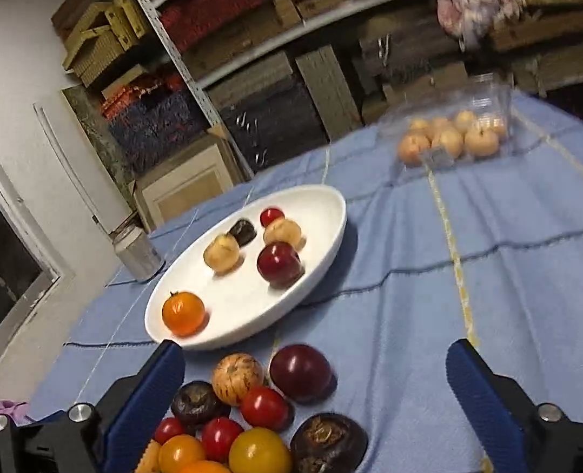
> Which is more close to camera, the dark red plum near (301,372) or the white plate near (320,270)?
dark red plum
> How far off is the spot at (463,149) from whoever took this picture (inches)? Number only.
13.8
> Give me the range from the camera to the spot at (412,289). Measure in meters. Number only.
0.240
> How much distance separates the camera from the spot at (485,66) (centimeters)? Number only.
102.8
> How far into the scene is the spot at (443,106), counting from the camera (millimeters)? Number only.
353
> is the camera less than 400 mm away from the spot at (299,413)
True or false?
True.
